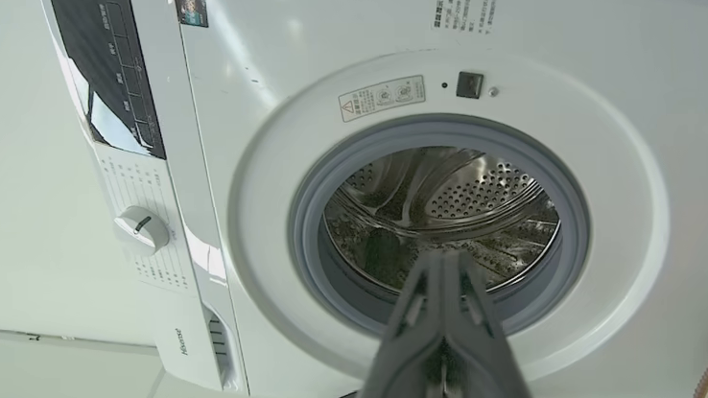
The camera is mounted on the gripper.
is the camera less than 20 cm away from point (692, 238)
no
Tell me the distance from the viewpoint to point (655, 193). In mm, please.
440 mm from the camera.
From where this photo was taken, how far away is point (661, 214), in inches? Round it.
Approximately 18 in.
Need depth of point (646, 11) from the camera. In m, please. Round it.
Close to 0.35 m.
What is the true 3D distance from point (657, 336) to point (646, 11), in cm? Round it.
Somewhere around 40 cm.
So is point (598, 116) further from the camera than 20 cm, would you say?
yes
